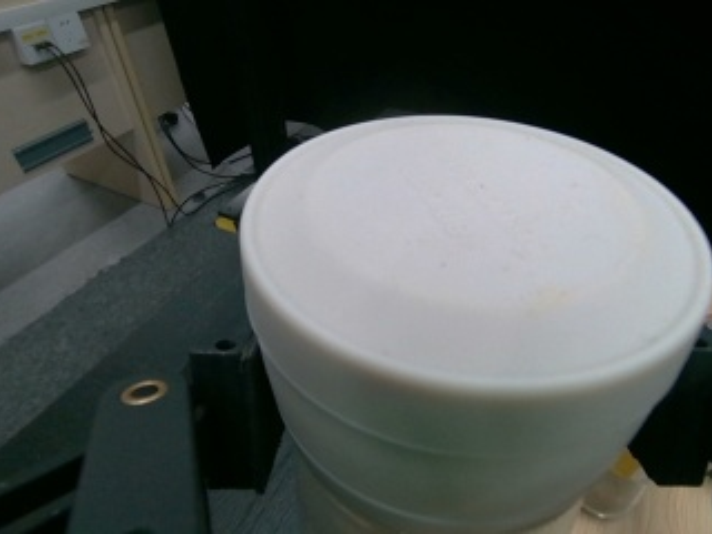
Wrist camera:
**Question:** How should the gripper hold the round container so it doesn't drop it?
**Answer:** Firmly by its sides, kept upright.

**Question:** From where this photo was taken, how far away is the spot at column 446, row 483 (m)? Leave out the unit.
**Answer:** 0.06

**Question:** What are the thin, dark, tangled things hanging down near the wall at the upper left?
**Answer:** They are electrical cables, plugged into a power outlet.

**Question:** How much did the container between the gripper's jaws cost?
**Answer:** I can't tell its price from a photo.

